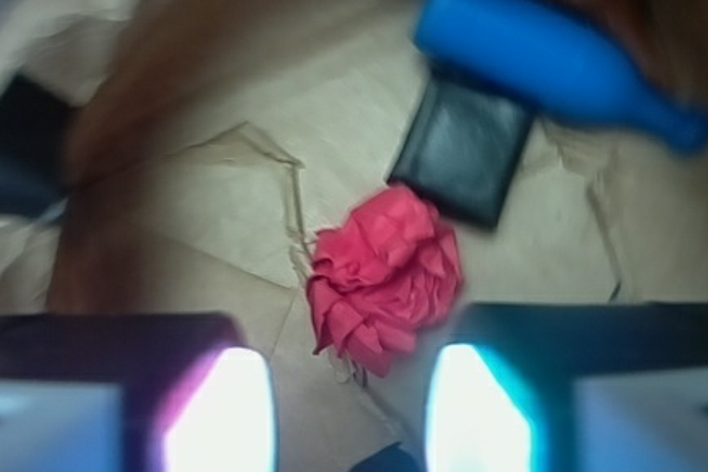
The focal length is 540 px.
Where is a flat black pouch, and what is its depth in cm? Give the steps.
Location: (464, 147)
Opposite edges: (438, 209), (487, 94)
Size in pixels = √((487 − 438)² + (209 − 94)²) = 125 px
Actual size ≈ 4.4 cm
Depth = focal length × actual size / size in pixels = 540 × 4.4 / 125 = 19.0 cm
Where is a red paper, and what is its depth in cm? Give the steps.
Location: (384, 279)
Opposite edges: (327, 229), (422, 329)
Size in pixels = √((422 − 327)² + (329 − 229)²) = 138 px
Actual size ≈ 4.7 cm
Depth = focal length × actual size / size in pixels = 540 × 4.7 / 138 = 18.4 cm
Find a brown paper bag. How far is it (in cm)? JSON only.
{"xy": [163, 70], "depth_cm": 21.0}
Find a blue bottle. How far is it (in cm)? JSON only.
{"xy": [555, 70], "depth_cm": 17.6}
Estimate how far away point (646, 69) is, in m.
0.19
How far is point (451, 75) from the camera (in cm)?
19.1
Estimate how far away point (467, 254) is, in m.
0.20
